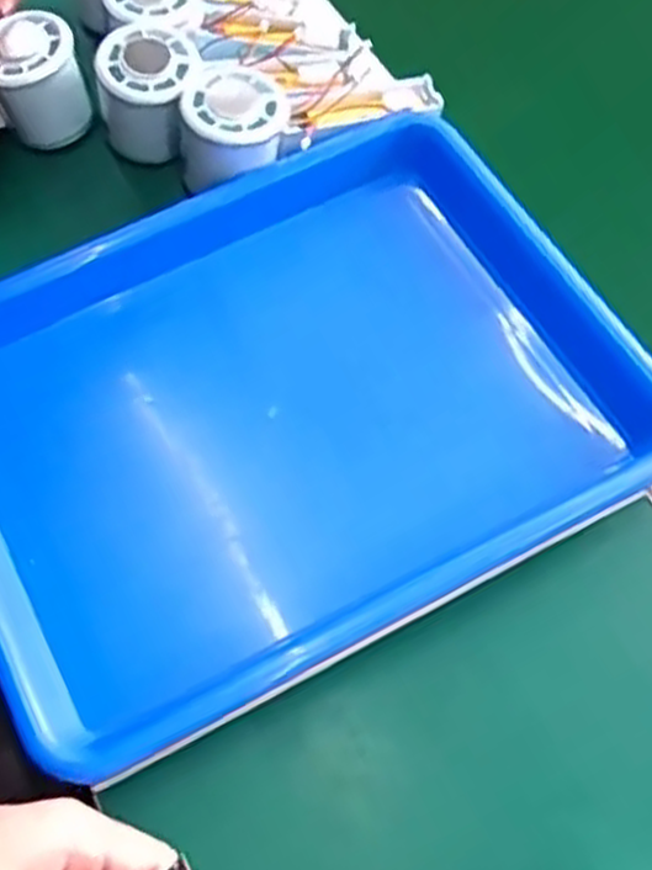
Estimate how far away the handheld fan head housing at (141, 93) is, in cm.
55.1
